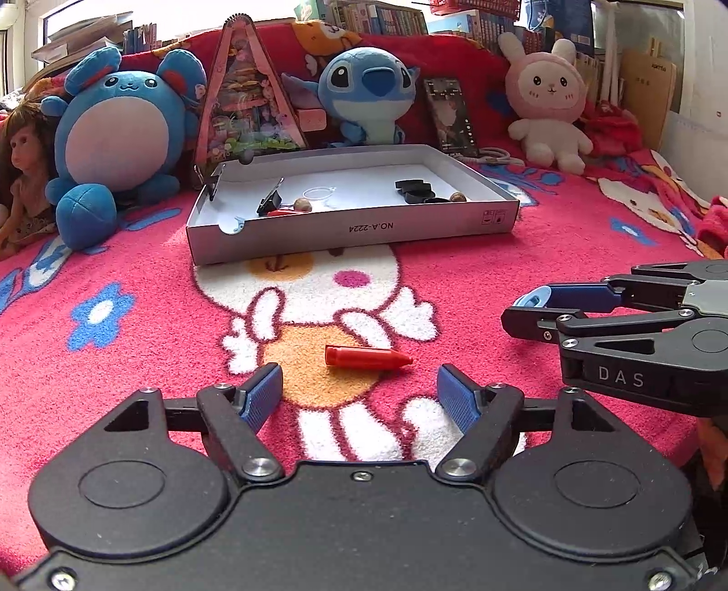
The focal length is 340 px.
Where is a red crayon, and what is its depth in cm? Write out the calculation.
Location: (366, 357)
Edge pixels: (324, 356), (413, 361)
Apparent span = √((413 − 324)² + (361 − 356)²) = 89 px
Real span ≈ 4.7 cm
Distance = focal length × real span / apparent span = 340 × 4.7 / 89 = 18.0 cm
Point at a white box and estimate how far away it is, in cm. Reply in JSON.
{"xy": [354, 230], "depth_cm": 27.3}
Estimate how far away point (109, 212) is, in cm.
29.8
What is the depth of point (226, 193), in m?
0.389
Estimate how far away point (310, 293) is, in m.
0.231
